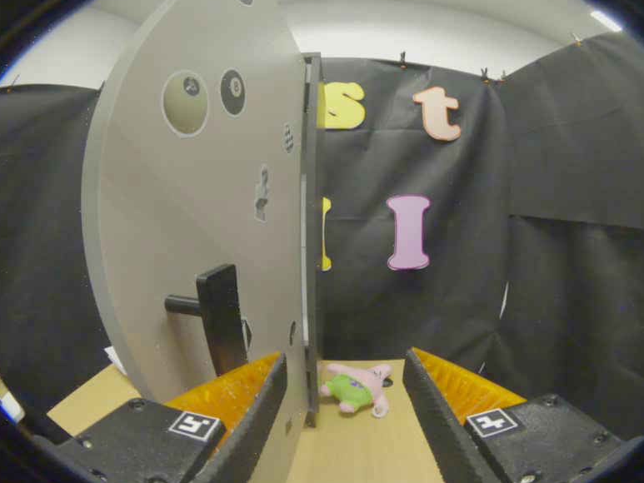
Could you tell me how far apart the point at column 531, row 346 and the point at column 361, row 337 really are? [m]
Somewhere around 0.698 m.
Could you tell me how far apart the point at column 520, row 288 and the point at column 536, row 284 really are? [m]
Somewhere around 0.092 m.
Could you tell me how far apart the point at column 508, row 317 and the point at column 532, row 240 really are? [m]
Somewhere around 0.382 m.
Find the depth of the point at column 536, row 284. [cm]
Depth: 71.0 cm.
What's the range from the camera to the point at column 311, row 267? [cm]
45.6 cm, roughly.
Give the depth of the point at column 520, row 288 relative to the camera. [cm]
About 79.7 cm.
